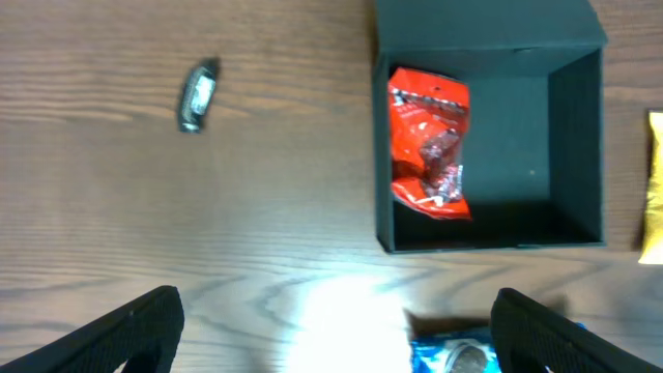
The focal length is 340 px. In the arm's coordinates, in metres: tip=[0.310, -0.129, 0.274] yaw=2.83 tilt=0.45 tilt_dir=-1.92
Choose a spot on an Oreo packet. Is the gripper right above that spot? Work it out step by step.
Oreo packet: at (459, 351)
Going straight down, the gripper lands at: (328, 215)
Error right in the image ≈ 0.135 m
Error up in the image ≈ -0.136 m
Image right, in the arm's axes = (cos(yaw), sin(yaw)) = (cos(2.83), sin(2.83)) = (-0.952, 0.307)
Image up, in the arm's axes = (-sin(yaw), cos(yaw)) = (-0.307, -0.952)
Move = error right * image right + error up * image up = 0.135 * (-0.952, 0.307) + (-0.136) * (-0.307, -0.952) = (-0.087, 0.171) m
Goal = tip + move = (0.310, -0.129) + (-0.087, 0.171) = (0.223, 0.042) m
Length of the move = sqrt((-0.087)^2 + 0.171^2) = 0.192 m
Lined up (within 0.02 m)? 0.192 >= 0.02, so no
